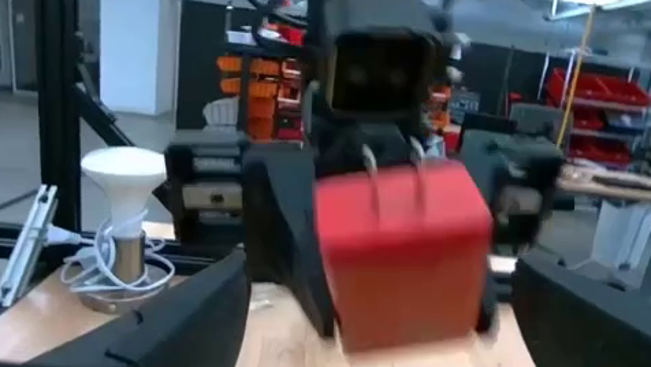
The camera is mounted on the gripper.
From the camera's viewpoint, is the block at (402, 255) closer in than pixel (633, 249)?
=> yes
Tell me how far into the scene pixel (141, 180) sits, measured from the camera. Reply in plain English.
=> About 46.8 cm from the camera.
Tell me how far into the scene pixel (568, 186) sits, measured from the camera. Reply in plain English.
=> Somewhere near 219.3 cm.
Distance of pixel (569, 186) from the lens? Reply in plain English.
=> About 219.4 cm.
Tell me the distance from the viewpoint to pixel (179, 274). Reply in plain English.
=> I'd estimate 59.1 cm.
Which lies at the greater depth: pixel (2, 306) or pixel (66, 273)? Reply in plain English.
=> Pixel (66, 273) is further.
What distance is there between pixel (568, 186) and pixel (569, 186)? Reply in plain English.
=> I get 0.7 cm.
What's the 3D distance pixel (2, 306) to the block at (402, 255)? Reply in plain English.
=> ~52.9 cm
